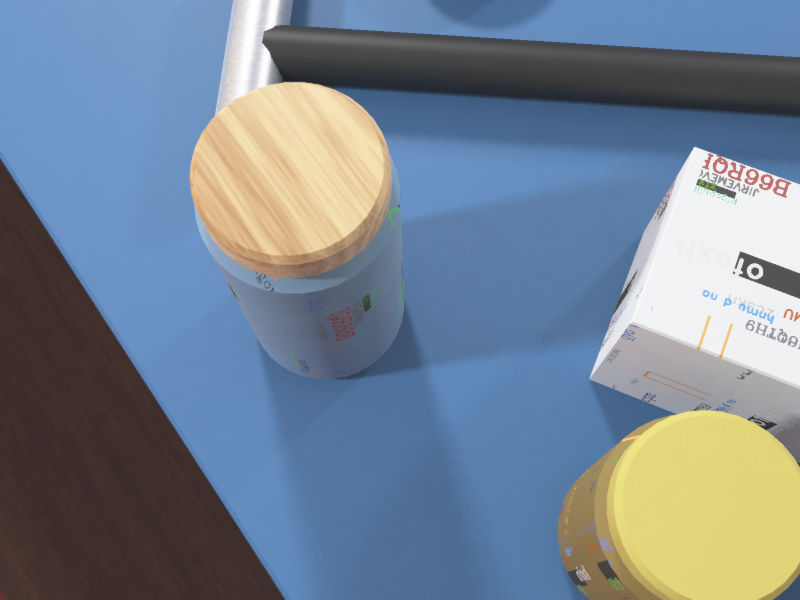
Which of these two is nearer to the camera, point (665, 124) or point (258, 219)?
point (258, 219)

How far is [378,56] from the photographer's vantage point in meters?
0.420

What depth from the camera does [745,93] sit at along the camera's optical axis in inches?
16.36

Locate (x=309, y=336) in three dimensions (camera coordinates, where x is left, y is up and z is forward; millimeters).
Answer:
(31, -13, 335)

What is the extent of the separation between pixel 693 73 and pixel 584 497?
198mm

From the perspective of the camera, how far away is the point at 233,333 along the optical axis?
1.335 ft

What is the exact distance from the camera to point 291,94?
28.9 cm

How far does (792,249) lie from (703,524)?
0.107 m

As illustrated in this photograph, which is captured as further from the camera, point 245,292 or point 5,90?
point 5,90

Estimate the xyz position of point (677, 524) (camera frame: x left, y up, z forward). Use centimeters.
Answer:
(-7.9, -6.4, 27.6)

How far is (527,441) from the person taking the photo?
0.391m

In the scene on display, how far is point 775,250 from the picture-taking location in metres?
0.329

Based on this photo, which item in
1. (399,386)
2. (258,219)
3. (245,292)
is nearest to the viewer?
(258,219)

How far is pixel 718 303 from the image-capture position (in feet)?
1.060

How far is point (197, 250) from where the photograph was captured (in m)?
0.419

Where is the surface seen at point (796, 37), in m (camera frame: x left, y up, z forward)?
(-0.183, 0.121, 0.447)

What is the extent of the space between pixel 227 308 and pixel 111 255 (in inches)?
2.24

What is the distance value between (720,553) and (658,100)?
21.8 centimetres

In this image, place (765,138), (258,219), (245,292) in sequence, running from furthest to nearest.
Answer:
(765,138) > (245,292) > (258,219)

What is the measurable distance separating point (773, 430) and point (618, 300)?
8.2 cm

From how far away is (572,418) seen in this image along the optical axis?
394 millimetres

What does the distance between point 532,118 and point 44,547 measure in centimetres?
80.6

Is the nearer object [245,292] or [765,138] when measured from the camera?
[245,292]
